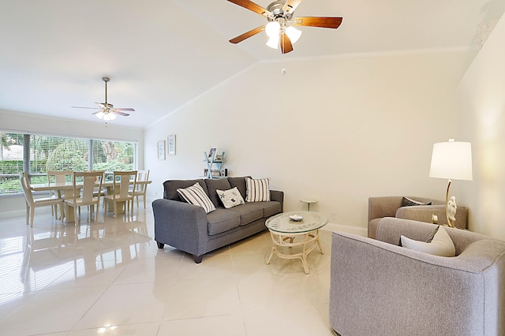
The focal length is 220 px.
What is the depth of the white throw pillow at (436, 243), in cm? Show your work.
Endpoints: (400, 241), (453, 241)
Real size ≈ 32.7 cm
Size in the image = 453 - 400 = 53 px
Depth = focal length · real size / size in the image = 220 · 32.7 / 53 = 135.7 cm
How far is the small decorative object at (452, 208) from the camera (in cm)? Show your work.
Endpoints: (452, 195), (452, 221)
Real size ≈ 24.6 cm
Size in the image = 221 - 195 = 26 px
Depth = focal length · real size / size in the image = 220 · 24.6 / 26 = 208.2 cm
